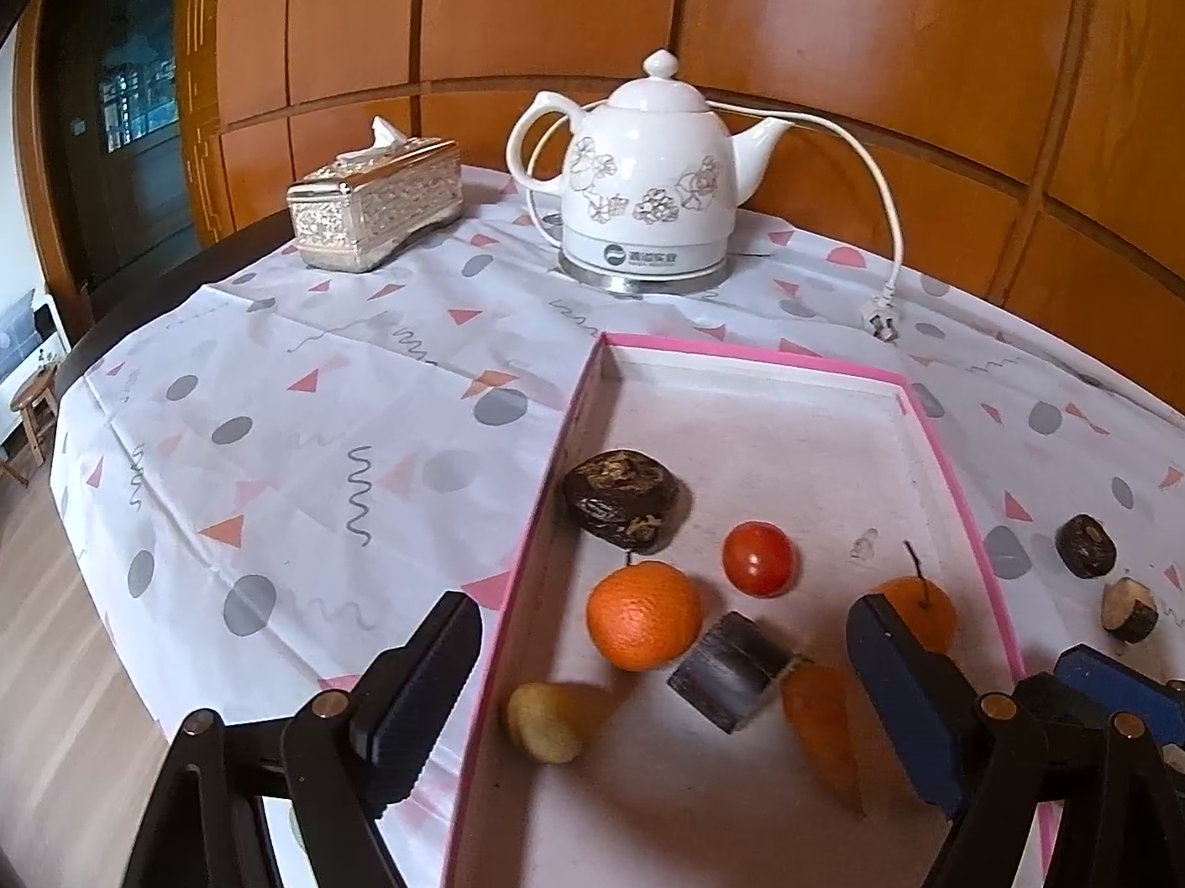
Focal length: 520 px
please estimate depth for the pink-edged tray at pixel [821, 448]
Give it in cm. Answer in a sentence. From the lens, the pink-edged tray at pixel [821, 448] is about 27.4 centimeters away.
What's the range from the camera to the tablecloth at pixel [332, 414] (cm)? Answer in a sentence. The tablecloth at pixel [332, 414] sits 26.4 centimeters from the camera.
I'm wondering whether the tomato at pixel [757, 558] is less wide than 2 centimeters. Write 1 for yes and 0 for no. 0
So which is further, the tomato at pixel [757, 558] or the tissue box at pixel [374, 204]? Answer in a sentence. When the tomato at pixel [757, 558] and the tissue box at pixel [374, 204] are compared by camera distance, the farther is the tissue box.
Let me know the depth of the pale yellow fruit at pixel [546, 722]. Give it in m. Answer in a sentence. In camera coordinates, the pale yellow fruit at pixel [546, 722] has a depth of 0.135 meters.
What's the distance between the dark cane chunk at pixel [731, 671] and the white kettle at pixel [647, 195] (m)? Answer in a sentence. The Euclidean distance from the dark cane chunk at pixel [731, 671] to the white kettle at pixel [647, 195] measures 0.326 meters.
